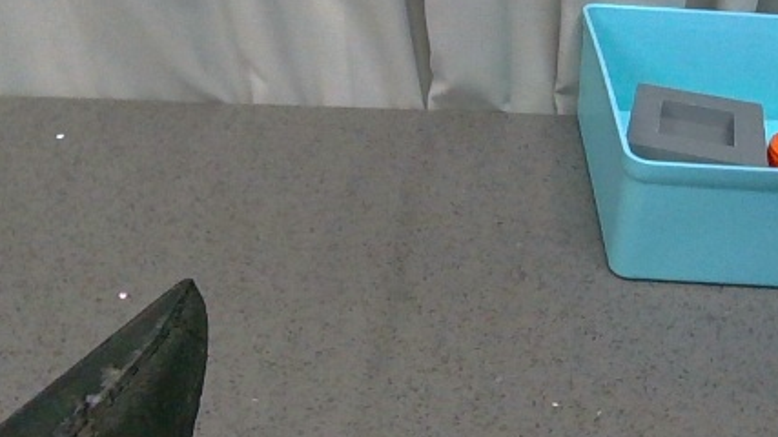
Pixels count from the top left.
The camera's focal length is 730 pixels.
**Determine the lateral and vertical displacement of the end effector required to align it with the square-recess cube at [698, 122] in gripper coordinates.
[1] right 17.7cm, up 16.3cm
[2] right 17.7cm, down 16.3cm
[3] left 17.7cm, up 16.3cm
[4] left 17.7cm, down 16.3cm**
2

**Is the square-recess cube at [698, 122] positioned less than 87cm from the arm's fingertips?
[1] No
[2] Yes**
2

